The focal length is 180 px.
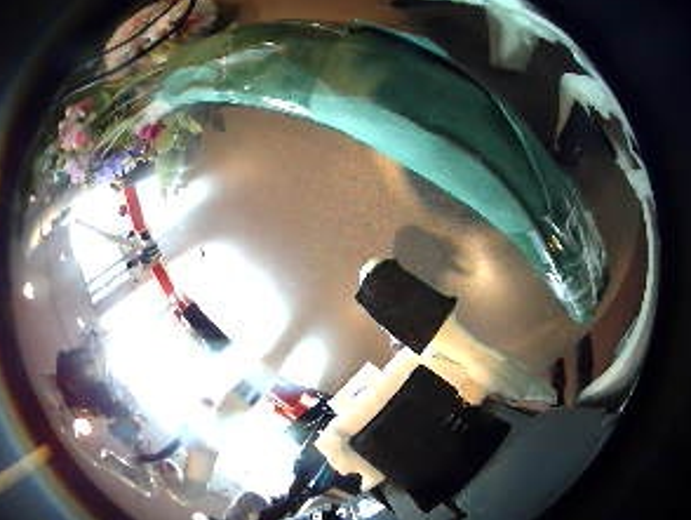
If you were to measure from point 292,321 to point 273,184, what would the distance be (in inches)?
5.04

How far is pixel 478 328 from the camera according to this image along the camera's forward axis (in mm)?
85

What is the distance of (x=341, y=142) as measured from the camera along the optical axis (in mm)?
70

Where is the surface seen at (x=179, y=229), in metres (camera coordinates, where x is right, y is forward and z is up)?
(-0.258, 0.206, 0.048)

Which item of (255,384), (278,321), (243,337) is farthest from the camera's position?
(255,384)

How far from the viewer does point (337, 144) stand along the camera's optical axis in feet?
0.23

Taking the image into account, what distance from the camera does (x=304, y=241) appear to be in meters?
0.11

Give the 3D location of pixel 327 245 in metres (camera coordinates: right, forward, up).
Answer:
(-0.010, 0.102, 0.008)

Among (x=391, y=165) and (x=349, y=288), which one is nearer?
(x=391, y=165)

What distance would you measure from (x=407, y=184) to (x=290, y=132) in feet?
0.21

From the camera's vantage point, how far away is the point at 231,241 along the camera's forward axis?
147 mm

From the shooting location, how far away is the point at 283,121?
74 millimetres

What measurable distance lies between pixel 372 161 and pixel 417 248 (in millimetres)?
44

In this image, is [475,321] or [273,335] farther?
[273,335]

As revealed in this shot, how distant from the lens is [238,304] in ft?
0.71

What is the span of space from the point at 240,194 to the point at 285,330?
148mm

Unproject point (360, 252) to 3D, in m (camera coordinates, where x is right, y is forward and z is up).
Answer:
(0.008, 0.095, 0.004)

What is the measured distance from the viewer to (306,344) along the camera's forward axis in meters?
0.18

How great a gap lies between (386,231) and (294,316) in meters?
0.12

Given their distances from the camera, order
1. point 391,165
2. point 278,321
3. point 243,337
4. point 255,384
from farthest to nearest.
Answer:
point 255,384, point 243,337, point 278,321, point 391,165

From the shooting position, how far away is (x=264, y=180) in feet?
0.32

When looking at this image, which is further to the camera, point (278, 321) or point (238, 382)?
point (238, 382)
